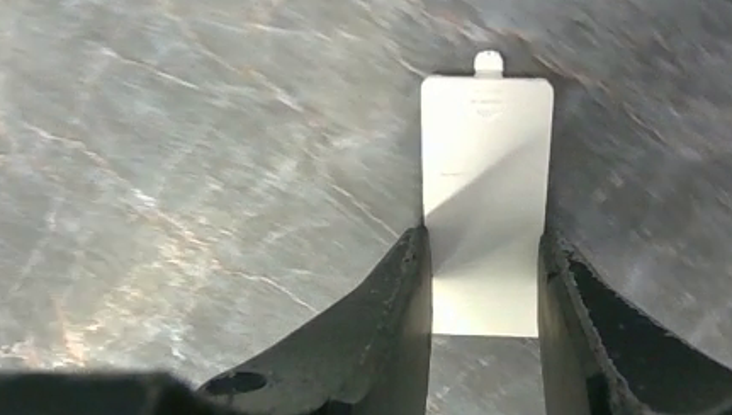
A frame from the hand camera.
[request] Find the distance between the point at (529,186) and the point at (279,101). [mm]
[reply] 50 millimetres or so.
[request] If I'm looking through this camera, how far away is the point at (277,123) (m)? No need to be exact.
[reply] Its depth is about 0.14 metres.
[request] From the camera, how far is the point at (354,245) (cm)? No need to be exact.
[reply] Maybe 16 centimetres.
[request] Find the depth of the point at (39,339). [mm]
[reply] About 190 millimetres from the camera.
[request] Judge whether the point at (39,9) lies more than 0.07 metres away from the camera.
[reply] yes
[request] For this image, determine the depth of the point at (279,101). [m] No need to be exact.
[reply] 0.14 metres.
